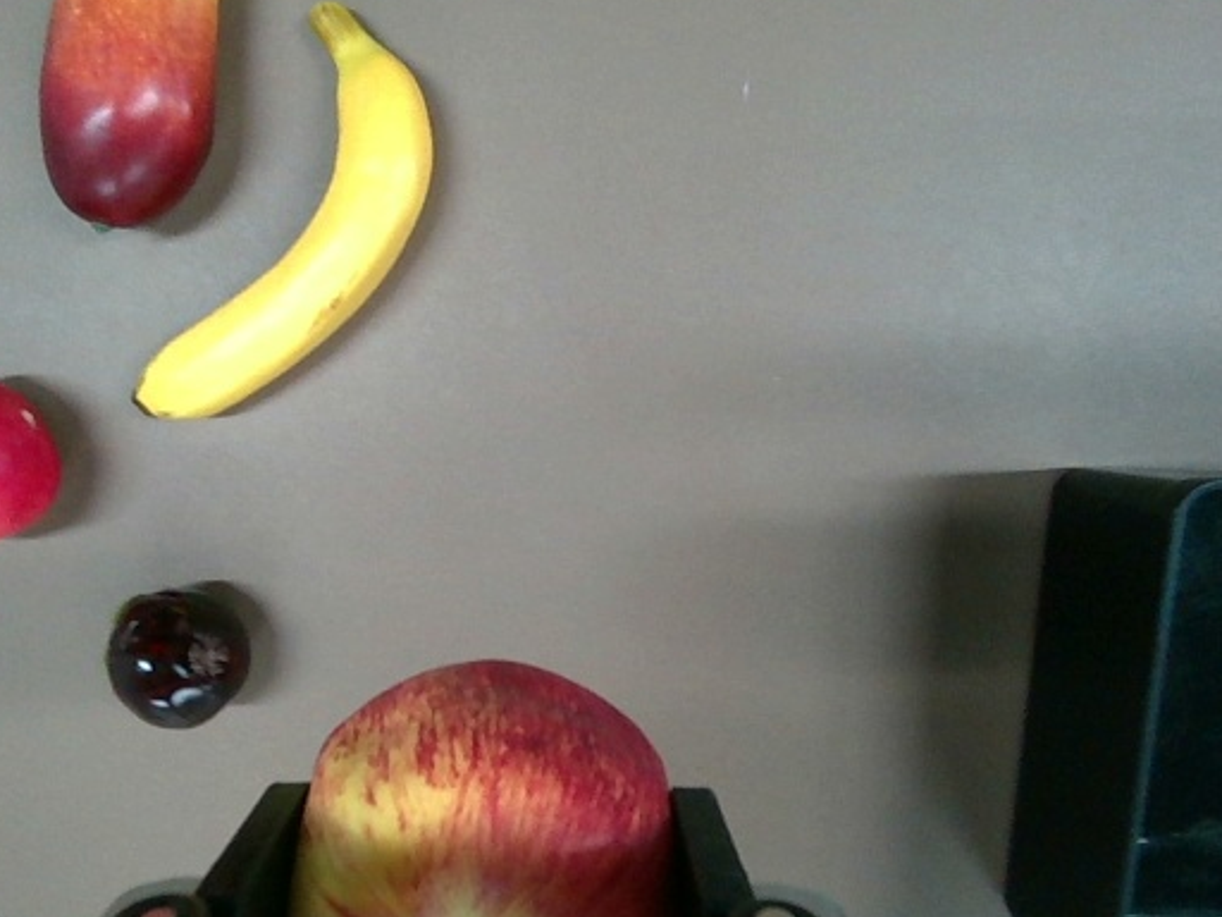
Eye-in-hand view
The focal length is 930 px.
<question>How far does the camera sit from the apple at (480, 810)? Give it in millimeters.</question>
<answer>That's 132 mm.</answer>
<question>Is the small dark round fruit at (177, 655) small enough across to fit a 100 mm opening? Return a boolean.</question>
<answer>true</answer>
